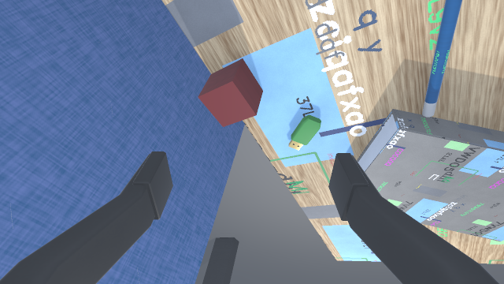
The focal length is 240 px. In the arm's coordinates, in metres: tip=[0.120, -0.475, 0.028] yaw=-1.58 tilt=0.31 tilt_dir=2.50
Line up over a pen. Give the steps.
Pen: pixel (441, 54)
Where the gripper would land: (274, 72)
Offset right in the image ≈ 0.110 m
Offset up in the image ≈ 0.031 m
Image right, in the arm's axes = (cos(yaw), sin(yaw)) = (cos(-1.58), sin(-1.58)) = (-0.009, -1.000)
Image up, in the arm's axes = (-sin(yaw), cos(yaw)) = (1.000, -0.009)
Move = offset right * image right + offset up * image up = 0.110 * (-0.009, -1.000) + 0.031 * (1.000, -0.009) = (0.030, -0.110) m
Target = tip + move = (0.120, -0.475) + (0.030, -0.110) = (0.150, -0.585) m
Distance to move = sqrt(0.030^2 + (-0.110)^2) = 0.114 m
Already lined up (within 0.02 m)? 0.114 >= 0.02, so no
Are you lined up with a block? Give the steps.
Block: pixel (231, 94)
Where the gripper would land: (274, 72)
Offset right in the image ≈ -0.028 m
Offset up in the image ≈ -0.001 m
Image right, in the arm's axes = (cos(yaw), sin(yaw)) = (cos(-1.58), sin(-1.58)) = (-0.009, -1.000)
Image up, in the arm's axes = (-sin(yaw), cos(yaw)) = (1.000, -0.009)
Move = offset right * image right + offset up * image up = -0.028 * (-0.009, -1.000) + (-0.001) * (1.000, -0.009) = (-0.001, 0.028) m
Target = tip + move = (0.120, -0.475) + (-0.001, 0.028) = (0.119, -0.447) m
Distance to move = sqrt((-0.001)^2 + 0.028^2) = 0.028 m
Lined up (within 0.02 m)? 0.028 >= 0.02, so no
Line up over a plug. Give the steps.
Plug: pixel (305, 132)
Where the gripper would land: (274, 72)
Offset right in the image ≈ 0.034 m
Offset up in the image ≈ -0.054 m
Image right, in the arm's axes = (cos(yaw), sin(yaw)) = (cos(-1.58), sin(-1.58)) = (-0.009, -1.000)
Image up, in the arm's axes = (-sin(yaw), cos(yaw)) = (1.000, -0.009)
Move = offset right * image right + offset up * image up = 0.034 * (-0.009, -1.000) + (-0.054) * (1.000, -0.009) = (-0.054, -0.034) m
Target = tip + move = (0.120, -0.475) + (-0.054, -0.034) = (0.066, -0.509) m
Distance to move = sqrt((-0.054)^2 + (-0.034)^2) = 0.064 m
Already lined up (within 0.02 m)? 0.064 >= 0.02, so no
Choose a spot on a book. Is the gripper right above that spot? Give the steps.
Book: pixel (440, 172)
Where the gripper would land: (274, 72)
Offset right in the image ≈ 0.155 m
Offset up in the image ≈ -0.065 m
Image right, in the arm's axes = (cos(yaw), sin(yaw)) = (cos(-1.58), sin(-1.58)) = (-0.009, -1.000)
Image up, in the arm's axes = (-sin(yaw), cos(yaw)) = (1.000, -0.009)
Move = offset right * image right + offset up * image up = 0.155 * (-0.009, -1.000) + (-0.065) * (1.000, -0.009) = (-0.066, -0.154) m
Target = tip + move = (0.120, -0.475) + (-0.066, -0.154) = (0.054, -0.629) m
Distance to move = sqrt((-0.066)^2 + (-0.154)^2) = 0.168 m
Lined up (within 0.02 m)? 0.168 >= 0.02, so no
